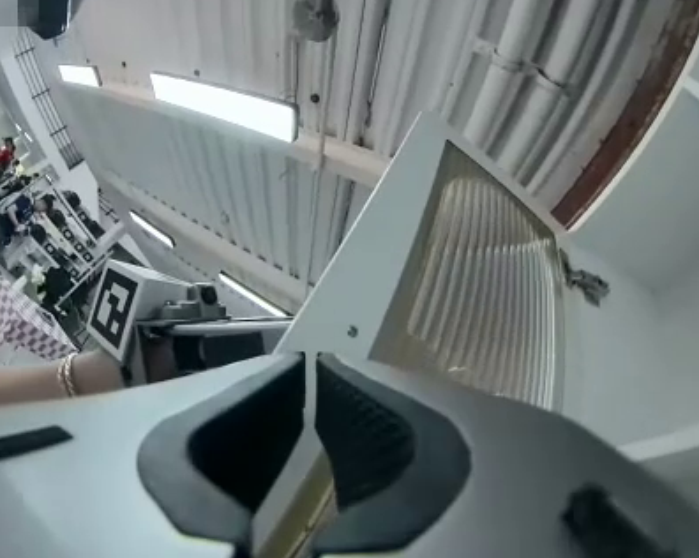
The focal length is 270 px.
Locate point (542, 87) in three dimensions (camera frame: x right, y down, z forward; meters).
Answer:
(0.635, -0.552, 0.616)

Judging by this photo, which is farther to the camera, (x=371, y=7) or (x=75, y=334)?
(x=75, y=334)

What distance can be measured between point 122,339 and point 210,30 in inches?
78.88

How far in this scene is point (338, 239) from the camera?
233.3 centimetres

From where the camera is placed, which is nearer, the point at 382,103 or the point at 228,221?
the point at 382,103

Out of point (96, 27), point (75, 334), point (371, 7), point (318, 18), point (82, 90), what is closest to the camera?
point (318, 18)

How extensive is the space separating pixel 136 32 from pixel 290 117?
1.954 meters

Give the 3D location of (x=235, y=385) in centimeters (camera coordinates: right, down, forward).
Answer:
(-3.4, 3.4, 7.8)

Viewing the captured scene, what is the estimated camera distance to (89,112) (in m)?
2.373

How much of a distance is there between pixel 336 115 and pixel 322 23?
2.341 ft

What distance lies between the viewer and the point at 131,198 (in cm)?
343.9

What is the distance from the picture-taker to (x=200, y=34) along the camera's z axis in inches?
44.31

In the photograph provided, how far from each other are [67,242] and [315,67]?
5.666 meters

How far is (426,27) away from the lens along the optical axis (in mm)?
866

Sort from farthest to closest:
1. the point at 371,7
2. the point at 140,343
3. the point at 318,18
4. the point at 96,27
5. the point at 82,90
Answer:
the point at 82,90
the point at 96,27
the point at 371,7
the point at 318,18
the point at 140,343

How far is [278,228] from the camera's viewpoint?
2606 millimetres

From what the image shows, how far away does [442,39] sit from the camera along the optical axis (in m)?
0.888

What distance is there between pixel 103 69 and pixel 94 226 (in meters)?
3.511

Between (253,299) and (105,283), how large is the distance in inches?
132.02

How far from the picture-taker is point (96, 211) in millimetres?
3985

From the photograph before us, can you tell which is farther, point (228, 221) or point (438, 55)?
point (228, 221)

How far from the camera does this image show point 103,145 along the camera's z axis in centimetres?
296.9

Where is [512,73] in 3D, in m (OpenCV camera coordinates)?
(0.548, -0.610, 0.631)
